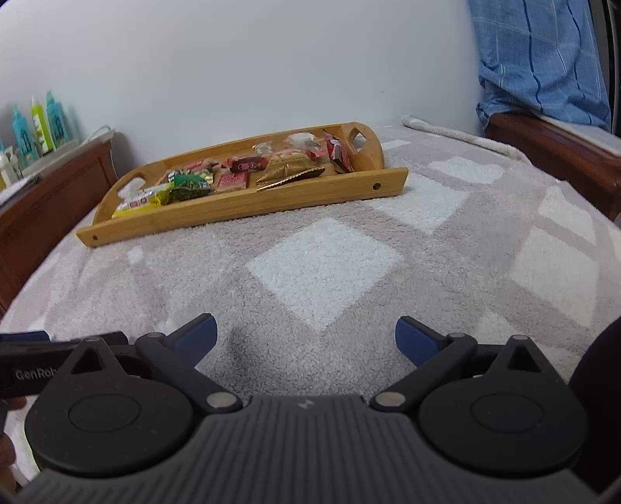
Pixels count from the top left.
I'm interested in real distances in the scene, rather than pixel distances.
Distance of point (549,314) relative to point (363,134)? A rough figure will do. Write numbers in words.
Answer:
Twenty-nine centimetres.
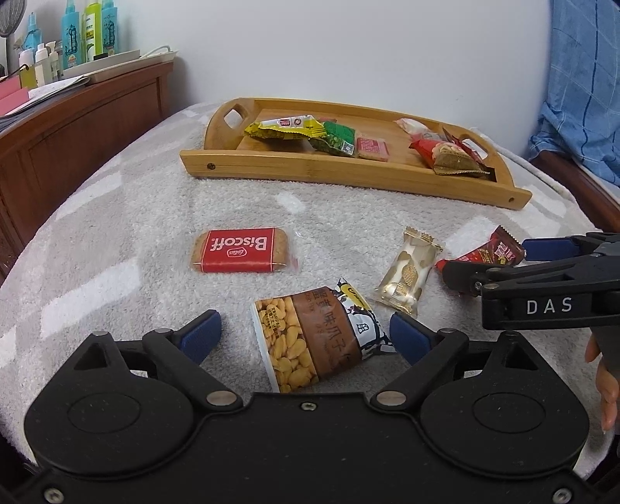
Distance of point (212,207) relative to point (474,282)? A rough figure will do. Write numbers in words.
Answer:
Twenty centimetres.
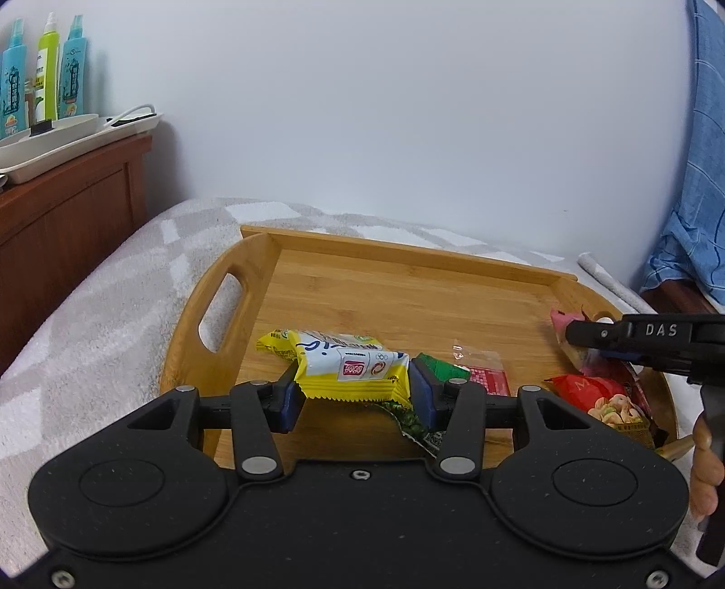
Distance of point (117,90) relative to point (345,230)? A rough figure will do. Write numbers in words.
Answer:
Forty-eight centimetres.
